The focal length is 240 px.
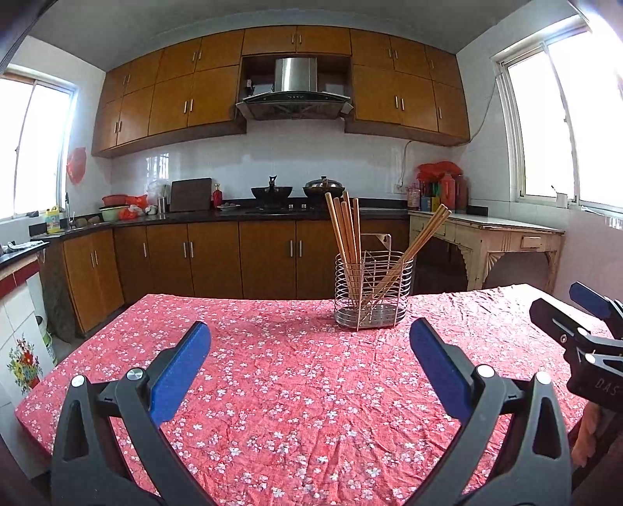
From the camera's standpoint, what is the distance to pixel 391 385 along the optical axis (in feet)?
0.90

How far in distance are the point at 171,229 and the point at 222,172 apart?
2.513 ft

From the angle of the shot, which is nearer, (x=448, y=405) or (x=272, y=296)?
(x=448, y=405)

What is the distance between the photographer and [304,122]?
1928mm

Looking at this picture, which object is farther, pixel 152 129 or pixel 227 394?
pixel 152 129

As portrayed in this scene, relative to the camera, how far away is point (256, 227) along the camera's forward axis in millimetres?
1534

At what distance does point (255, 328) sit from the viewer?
0.43 m

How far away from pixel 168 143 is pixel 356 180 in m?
1.82

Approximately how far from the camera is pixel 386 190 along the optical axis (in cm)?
209.0

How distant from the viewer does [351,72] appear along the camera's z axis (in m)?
1.51

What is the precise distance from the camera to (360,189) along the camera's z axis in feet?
6.82

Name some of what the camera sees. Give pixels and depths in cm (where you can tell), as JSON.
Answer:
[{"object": "pale side table", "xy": [487, 241], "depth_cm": 79.1}, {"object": "red floral tablecloth", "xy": [296, 374], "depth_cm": 30.6}, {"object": "table stand wooden kitchen cabinets", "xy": [253, 265], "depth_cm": 159.0}, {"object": "metal wire utensil holder", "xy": [373, 290]}]

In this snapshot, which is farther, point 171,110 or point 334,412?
point 171,110

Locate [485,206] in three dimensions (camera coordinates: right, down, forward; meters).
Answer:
(1.465, -0.386, 1.598)

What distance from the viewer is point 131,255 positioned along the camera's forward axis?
1.52 m

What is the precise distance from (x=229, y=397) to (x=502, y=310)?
0.62m

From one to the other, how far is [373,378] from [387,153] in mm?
2137

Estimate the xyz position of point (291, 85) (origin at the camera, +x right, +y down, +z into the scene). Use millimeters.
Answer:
(-152, -1306, 1545)
